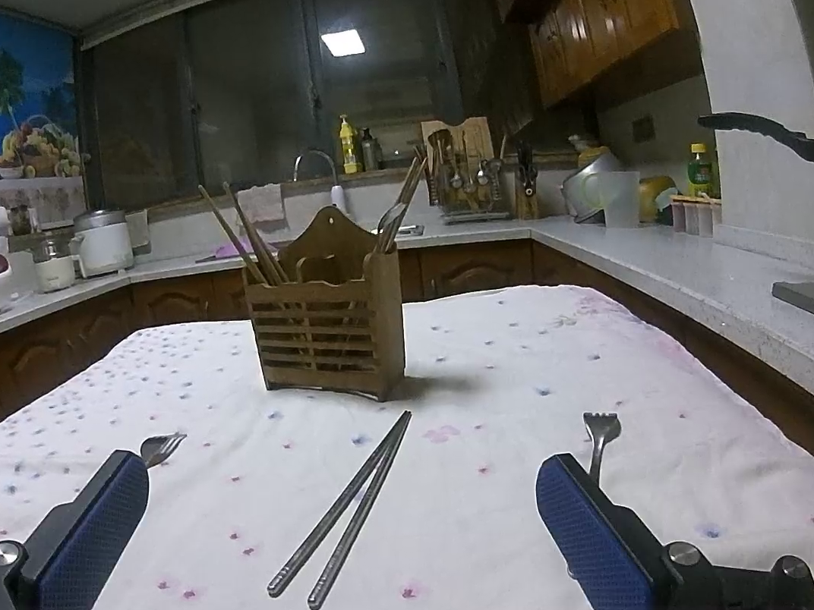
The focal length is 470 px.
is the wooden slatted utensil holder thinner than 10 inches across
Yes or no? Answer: Yes
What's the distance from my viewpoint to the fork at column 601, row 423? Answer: Roughly 12.4 inches
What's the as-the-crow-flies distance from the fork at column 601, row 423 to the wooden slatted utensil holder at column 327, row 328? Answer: Roughly 10.3 inches
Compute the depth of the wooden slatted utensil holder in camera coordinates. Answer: Roughly 17.7 inches
